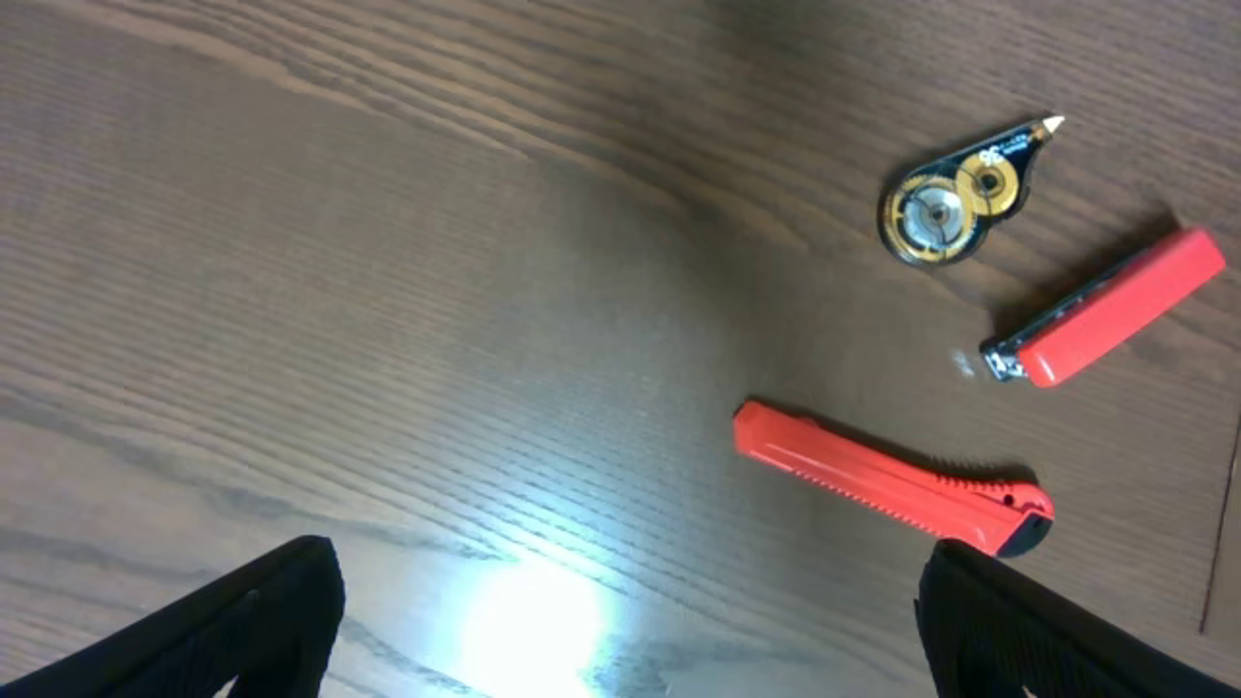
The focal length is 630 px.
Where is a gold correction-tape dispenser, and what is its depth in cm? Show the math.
Pixel: (962, 192)
Endpoints: (960, 149), (992, 226)
Size in pixels = √((992 - 960)² + (226 - 149)²) = 83 px
True size ≈ 3.8 cm
Distance from the camera = focal length × true size / size in pixels = 630 × 3.8 / 83 = 28.8 cm
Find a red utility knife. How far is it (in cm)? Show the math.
Pixel: (997, 514)
Endpoints: (735, 437), (1047, 530)
Size in pixels = √((1047 - 735)² + (530 - 437)²) = 326 px
True size ≈ 14.5 cm
Distance from the camera = focal length × true size / size in pixels = 630 × 14.5 / 326 = 28.0 cm
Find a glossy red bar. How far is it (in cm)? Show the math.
Pixel: (1183, 260)
Endpoints: (1103, 285), (1136, 330)
Size in pixels = √((1136 - 1103)² + (330 - 285)²) = 56 px
True size ≈ 2.3 cm
Distance from the camera = focal length × true size / size in pixels = 630 × 2.3 / 56 = 25.9 cm
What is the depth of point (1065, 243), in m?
0.297
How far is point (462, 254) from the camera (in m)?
0.300
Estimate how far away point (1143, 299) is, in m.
0.261
